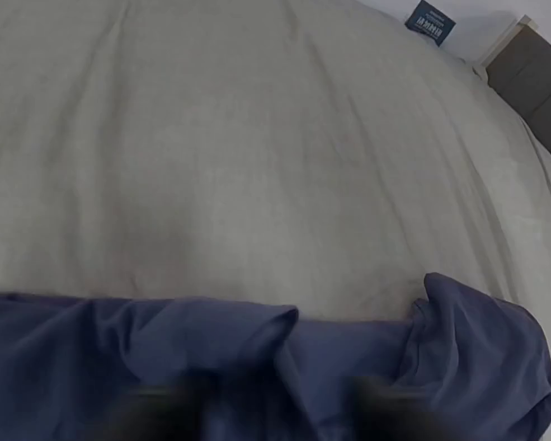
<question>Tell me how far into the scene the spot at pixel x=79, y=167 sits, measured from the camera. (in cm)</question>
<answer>17.9 cm</answer>
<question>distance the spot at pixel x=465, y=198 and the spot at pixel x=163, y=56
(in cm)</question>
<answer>38.2 cm</answer>
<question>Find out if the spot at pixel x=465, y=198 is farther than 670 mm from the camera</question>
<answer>no</answer>
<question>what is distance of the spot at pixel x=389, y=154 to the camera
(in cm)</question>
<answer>33.1 cm</answer>
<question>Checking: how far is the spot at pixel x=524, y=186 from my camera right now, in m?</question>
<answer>0.503 m</answer>
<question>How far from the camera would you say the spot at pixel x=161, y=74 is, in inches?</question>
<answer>9.9 in</answer>
